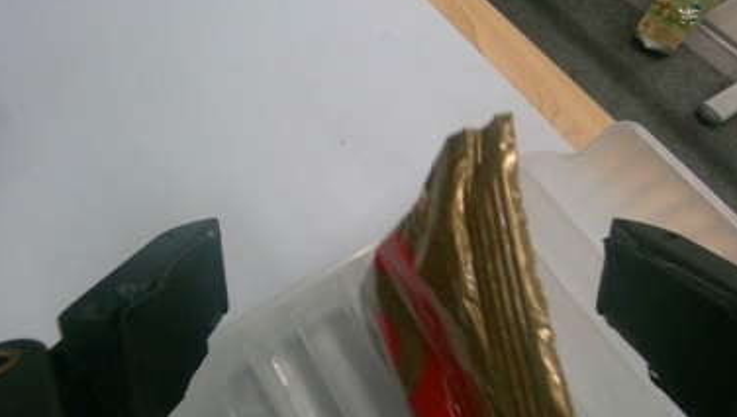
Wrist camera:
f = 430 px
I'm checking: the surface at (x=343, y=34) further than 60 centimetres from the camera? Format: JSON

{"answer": false}

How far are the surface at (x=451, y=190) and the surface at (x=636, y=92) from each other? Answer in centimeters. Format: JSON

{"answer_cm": 131.5}

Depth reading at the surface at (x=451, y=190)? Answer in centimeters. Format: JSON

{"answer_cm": 6.5}

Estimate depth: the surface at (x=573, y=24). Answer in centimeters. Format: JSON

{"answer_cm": 122.3}

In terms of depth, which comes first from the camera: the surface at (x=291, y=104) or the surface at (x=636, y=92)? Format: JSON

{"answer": "surface at (x=291, y=104)"}

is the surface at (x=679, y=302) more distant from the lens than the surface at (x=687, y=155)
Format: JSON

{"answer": false}

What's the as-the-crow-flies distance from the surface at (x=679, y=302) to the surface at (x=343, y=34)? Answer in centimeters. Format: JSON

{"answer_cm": 30.6}

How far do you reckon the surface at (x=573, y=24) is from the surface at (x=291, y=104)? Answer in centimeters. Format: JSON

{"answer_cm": 122.0}

